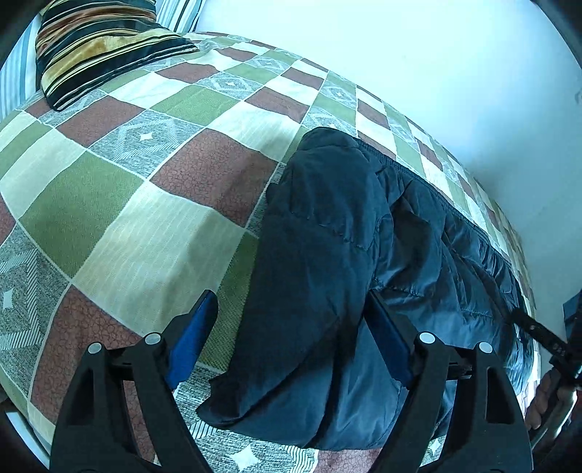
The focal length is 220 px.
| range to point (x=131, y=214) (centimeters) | 13.6 |
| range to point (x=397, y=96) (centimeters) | 60.3 |
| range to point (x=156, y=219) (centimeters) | 14.2 |
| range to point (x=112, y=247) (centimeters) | 11.7 |
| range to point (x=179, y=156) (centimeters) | 18.2 |
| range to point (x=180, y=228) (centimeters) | 14.7 |
